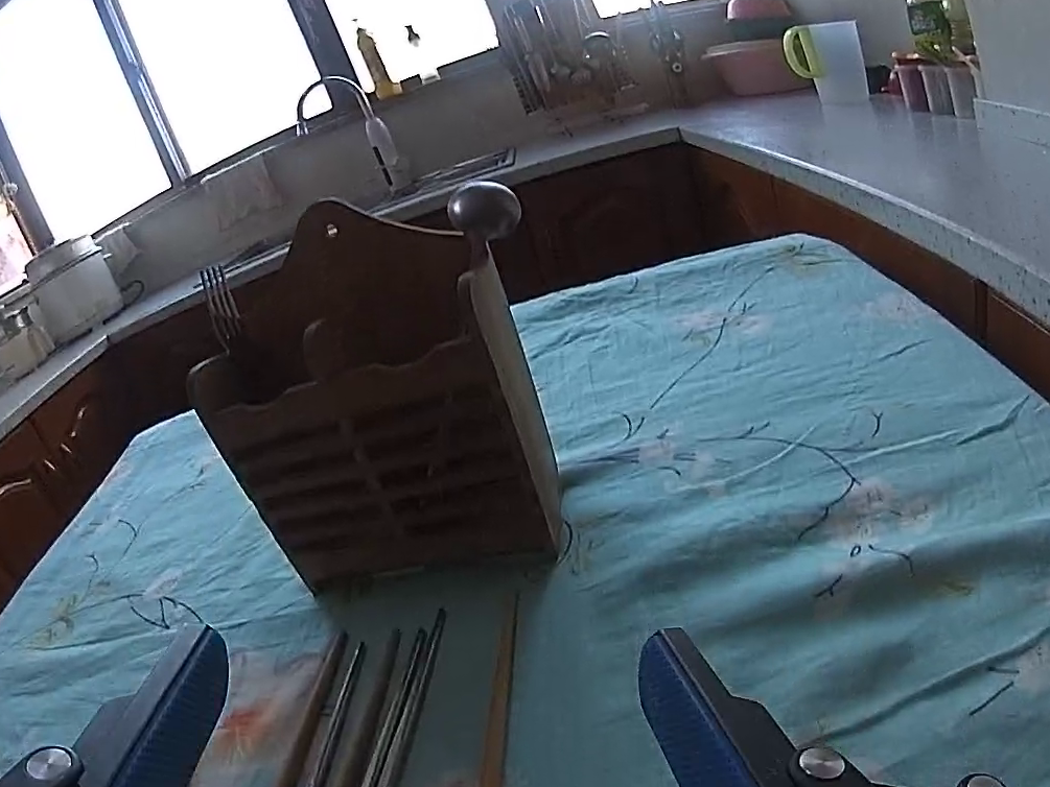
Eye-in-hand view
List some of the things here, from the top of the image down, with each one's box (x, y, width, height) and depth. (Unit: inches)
1. pink plastic bowl: [703, 39, 109, 57]; 46.0 in
2. silver faucet: [296, 75, 114, 117]; 61.4 in
3. metal ladle: [447, 181, 74, 85]; 11.2 in
4. brown utensil holder: [188, 201, 372, 389]; 10.8 in

